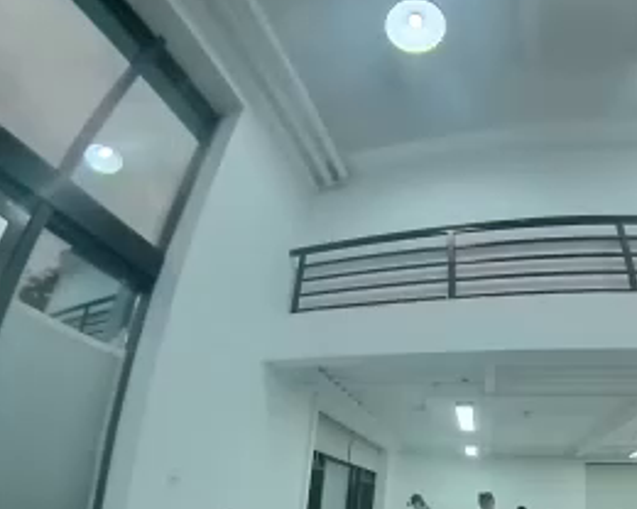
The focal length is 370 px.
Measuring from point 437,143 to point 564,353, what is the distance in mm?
3074

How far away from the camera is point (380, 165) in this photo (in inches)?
199.61

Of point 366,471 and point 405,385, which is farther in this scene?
point 366,471

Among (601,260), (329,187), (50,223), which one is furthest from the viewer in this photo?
(329,187)

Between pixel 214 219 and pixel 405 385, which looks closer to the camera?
pixel 214 219

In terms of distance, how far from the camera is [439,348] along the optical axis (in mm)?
2941

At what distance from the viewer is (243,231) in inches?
148.44

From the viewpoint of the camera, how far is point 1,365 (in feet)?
6.142

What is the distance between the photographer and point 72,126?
106.95 inches

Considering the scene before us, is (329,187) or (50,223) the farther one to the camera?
(329,187)

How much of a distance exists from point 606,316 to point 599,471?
5766 mm

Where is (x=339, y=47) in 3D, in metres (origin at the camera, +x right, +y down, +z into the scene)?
(0.203, -2.270, 4.113)

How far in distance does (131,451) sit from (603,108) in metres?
5.802

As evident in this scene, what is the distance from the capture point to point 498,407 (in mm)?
4631

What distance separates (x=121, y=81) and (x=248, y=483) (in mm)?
3856

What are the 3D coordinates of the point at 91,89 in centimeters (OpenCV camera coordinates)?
(-182.3, -146.8, 293.4)

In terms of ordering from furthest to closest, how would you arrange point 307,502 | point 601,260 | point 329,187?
1. point 329,187
2. point 307,502
3. point 601,260

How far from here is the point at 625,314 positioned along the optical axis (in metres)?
2.534

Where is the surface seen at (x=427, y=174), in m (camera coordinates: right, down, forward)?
(1.319, -1.020, 4.678)

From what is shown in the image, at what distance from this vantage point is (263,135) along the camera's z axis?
4451 millimetres

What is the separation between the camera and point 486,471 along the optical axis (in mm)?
5729

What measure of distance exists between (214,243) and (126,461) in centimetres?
195.6

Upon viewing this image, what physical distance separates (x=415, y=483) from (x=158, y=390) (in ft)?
18.255
